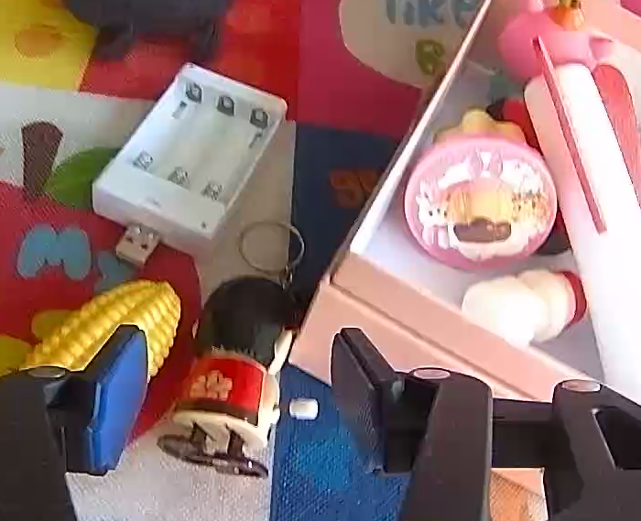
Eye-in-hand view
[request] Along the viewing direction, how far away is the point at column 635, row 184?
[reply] Relative to the camera, the point at column 635, row 184 sits at a depth of 0.23 m.
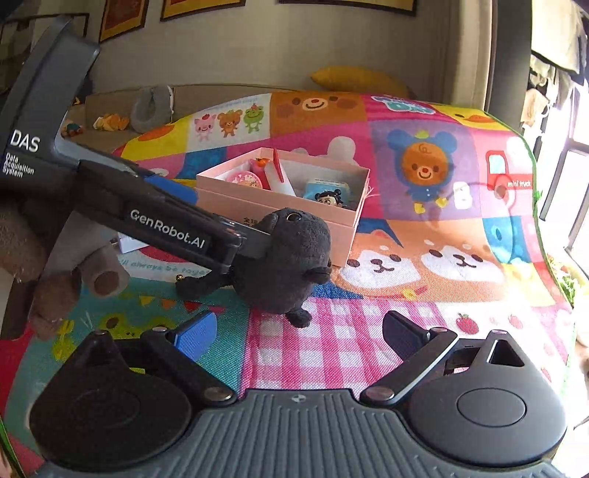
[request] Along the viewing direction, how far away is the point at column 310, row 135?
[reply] Relative to the camera, the point at column 310, row 135 sits at a depth of 0.49 m.
